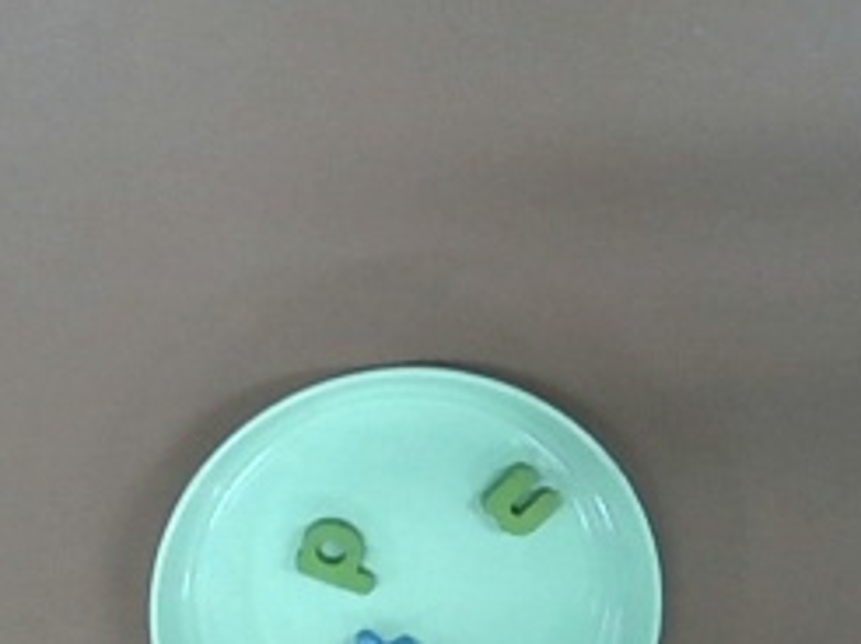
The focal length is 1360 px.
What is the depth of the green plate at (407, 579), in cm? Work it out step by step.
True size ≈ 19.9 cm
Edge pixels: (152, 607), (659, 607)
Size in pixels = 659 - 152 = 507 px
Distance from the camera = focal length × true size / size in pixels = 1360 × 19.9 / 507 = 53.4 cm
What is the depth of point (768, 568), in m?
0.559
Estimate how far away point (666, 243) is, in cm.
52.5
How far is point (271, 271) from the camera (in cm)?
52.3
